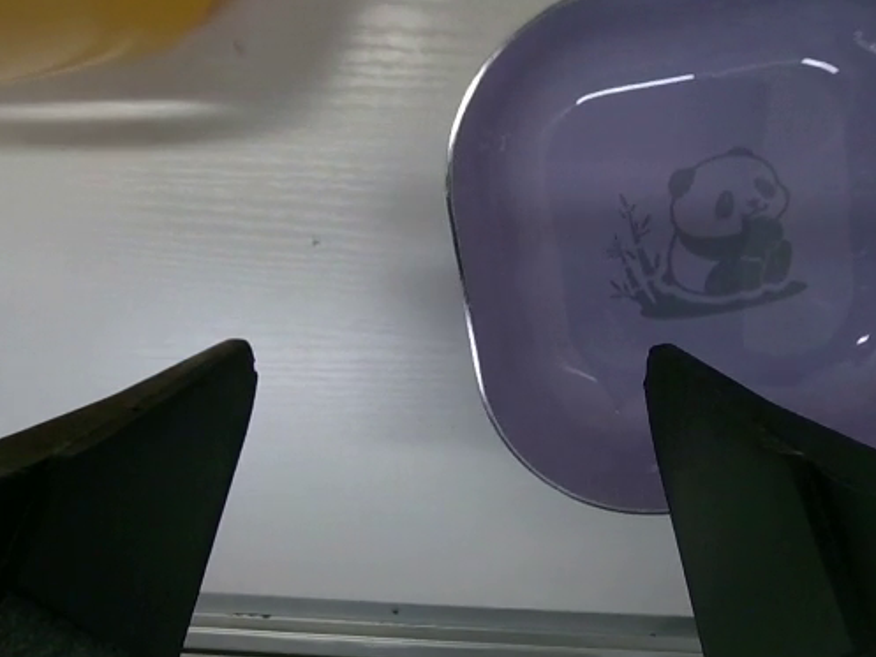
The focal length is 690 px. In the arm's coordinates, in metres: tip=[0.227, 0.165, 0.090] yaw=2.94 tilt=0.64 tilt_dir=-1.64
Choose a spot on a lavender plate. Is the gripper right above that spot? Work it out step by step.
Lavender plate: at (749, 164)
Going straight down, the gripper lands at: (479, 279)
Error right in the image: about 0.079 m
Error up in the image: about 0.036 m
Image right, in the arm's axes = (cos(yaw), sin(yaw)) = (cos(2.94), sin(2.94)) = (-0.980, 0.200)
Image up, in the arm's axes = (-sin(yaw), cos(yaw)) = (-0.200, -0.980)
Move = error right * image right + error up * image up = 0.079 * (-0.980, 0.200) + 0.036 * (-0.200, -0.980) = (-0.085, -0.019) m
Target = tip + move = (0.227, 0.165) + (-0.085, -0.019) = (0.142, 0.146) m
Distance to move = sqrt((-0.085)^2 + (-0.019)^2) = 0.087 m
Lined up (within 0.02 m)? 0.087 >= 0.02, so no
